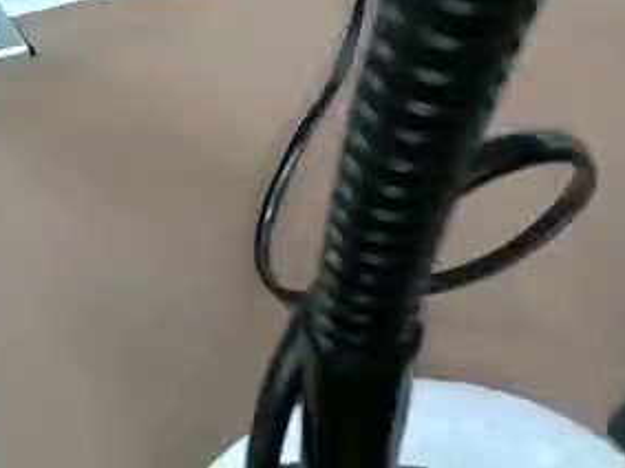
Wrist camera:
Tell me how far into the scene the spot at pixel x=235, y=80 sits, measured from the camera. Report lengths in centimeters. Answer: 34.2
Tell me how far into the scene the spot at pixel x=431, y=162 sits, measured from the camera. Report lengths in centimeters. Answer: 6.4
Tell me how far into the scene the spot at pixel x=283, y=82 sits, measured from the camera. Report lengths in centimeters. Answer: 34.4
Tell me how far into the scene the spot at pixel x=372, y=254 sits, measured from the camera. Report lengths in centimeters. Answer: 7.2
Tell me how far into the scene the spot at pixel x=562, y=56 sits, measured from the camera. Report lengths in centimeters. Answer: 37.6
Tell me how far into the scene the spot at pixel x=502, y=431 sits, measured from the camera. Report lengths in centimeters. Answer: 21.9
